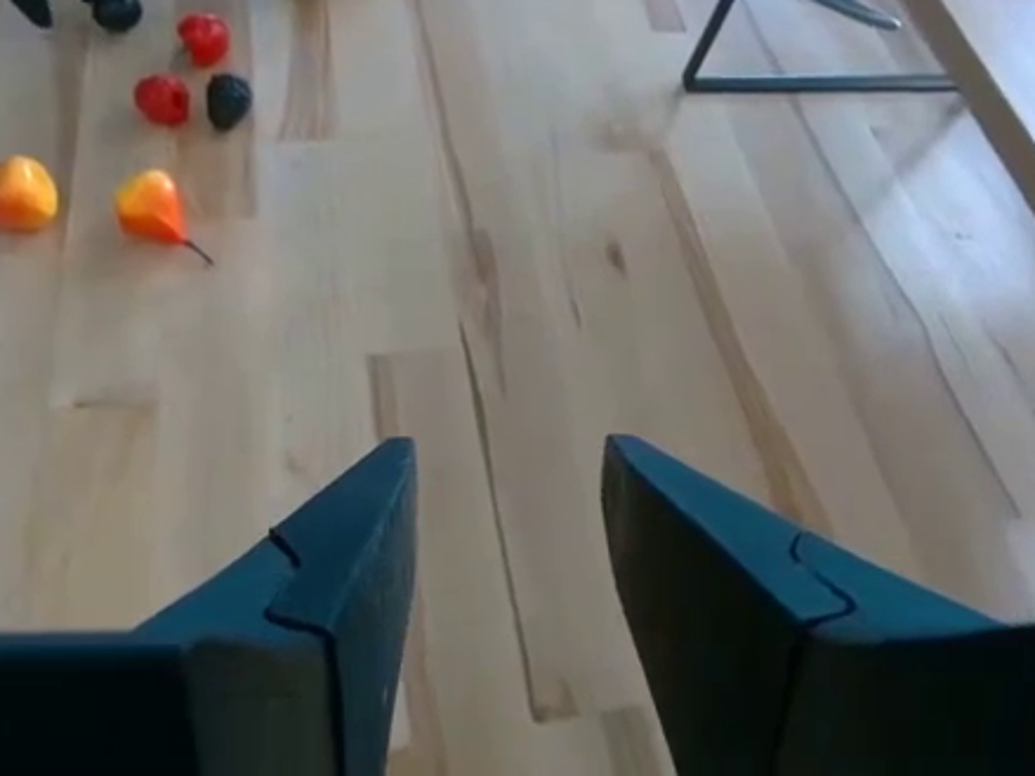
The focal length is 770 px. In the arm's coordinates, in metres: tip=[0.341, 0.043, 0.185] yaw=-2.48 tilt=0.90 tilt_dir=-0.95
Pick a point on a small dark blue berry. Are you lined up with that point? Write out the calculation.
Small dark blue berry: at (119, 8)
Going straight down, the gripper lands at: (453, 679)
Error right in the picture: about -0.181 m
Error up in the picture: about 0.326 m
Picture right, in the arm's axes = (cos(yaw), sin(yaw)) = (cos(-2.48), sin(-2.48)) = (-0.789, -0.614)
Picture up, in the arm's axes = (-sin(yaw), cos(yaw)) = (0.614, -0.789)
Move = error right * picture right + error up * picture up = -0.181 * (-0.789, -0.614) + 0.326 * (0.614, -0.789) = (0.343, -0.146) m
Target = tip + move = (0.341, 0.043) + (0.343, -0.146) = (0.684, -0.103) m
Length of the move = sqrt(0.343^2 + (-0.146)^2) = 0.373 m
Lined up (within 0.02 m)? 0.373 >= 0.02, so no
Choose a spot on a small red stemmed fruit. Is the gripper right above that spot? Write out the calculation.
Small red stemmed fruit: at (203, 31)
Going straight down, the gripper lands at: (453, 679)
Error right in the picture: about -0.133 m
Error up in the picture: about 0.310 m
Picture right, in the arm's axes = (cos(yaw), sin(yaw)) = (cos(-2.48), sin(-2.48)) = (-0.789, -0.614)
Picture up, in the arm's axes = (-sin(yaw), cos(yaw)) = (0.614, -0.789)
Move = error right * picture right + error up * picture up = -0.133 * (-0.789, -0.614) + 0.310 * (0.614, -0.789) = (0.295, -0.163) m
Target = tip + move = (0.341, 0.043) + (0.295, -0.163) = (0.636, -0.120) m
Length of the move = sqrt(0.295^2 + (-0.163)^2) = 0.337 m
Lined up (within 0.02 m)? 0.337 >= 0.02, so no
